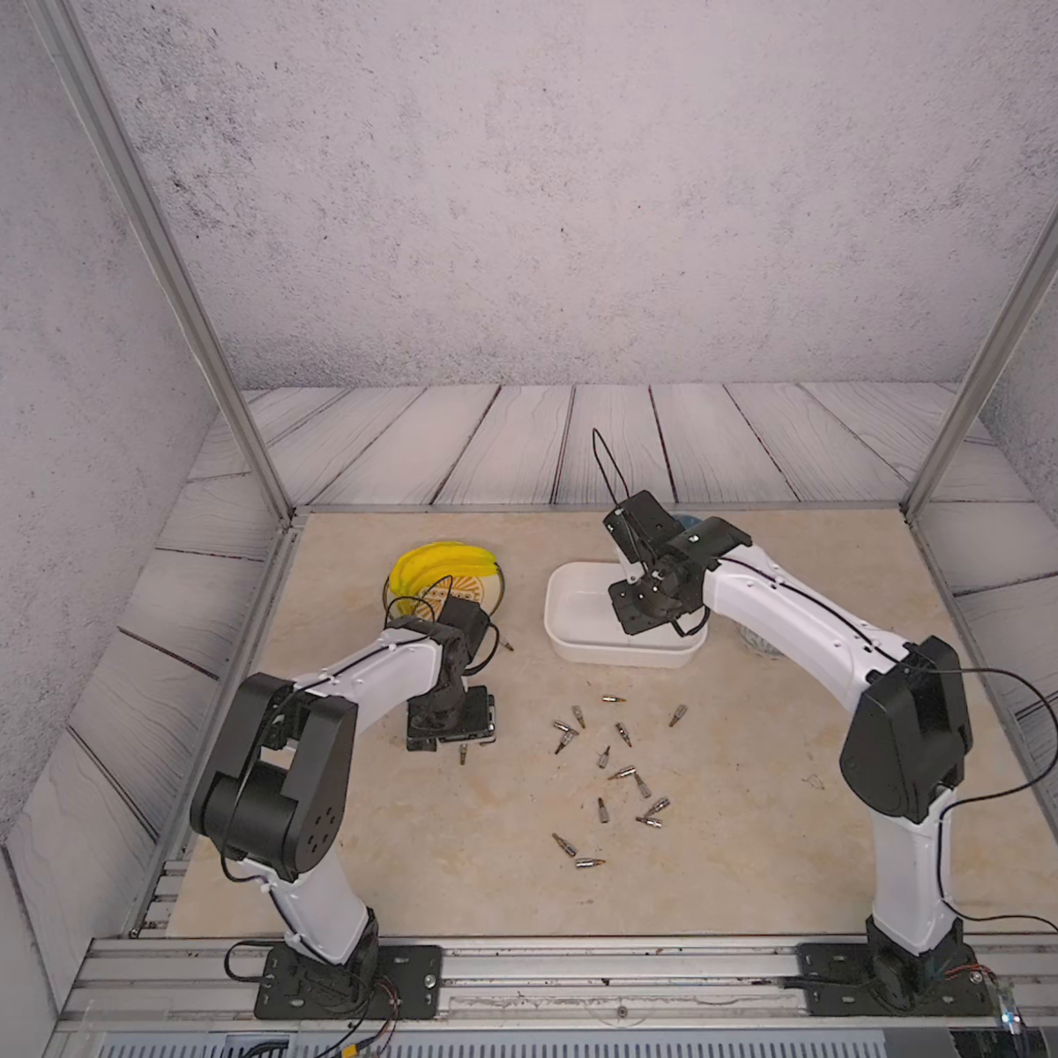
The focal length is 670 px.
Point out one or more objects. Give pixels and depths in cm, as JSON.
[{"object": "aluminium front rail", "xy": [488, 980], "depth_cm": 75.7}]
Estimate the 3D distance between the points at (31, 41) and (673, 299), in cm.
78.5
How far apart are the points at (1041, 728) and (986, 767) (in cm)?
12.6
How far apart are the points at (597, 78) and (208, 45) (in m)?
0.43
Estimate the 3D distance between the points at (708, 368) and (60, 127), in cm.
86.9
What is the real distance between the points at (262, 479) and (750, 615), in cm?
93.1
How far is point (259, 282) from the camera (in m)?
0.95
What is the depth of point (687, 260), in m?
0.93
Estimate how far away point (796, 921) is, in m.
0.79
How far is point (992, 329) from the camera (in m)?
0.99
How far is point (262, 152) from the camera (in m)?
0.82
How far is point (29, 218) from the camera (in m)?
0.69
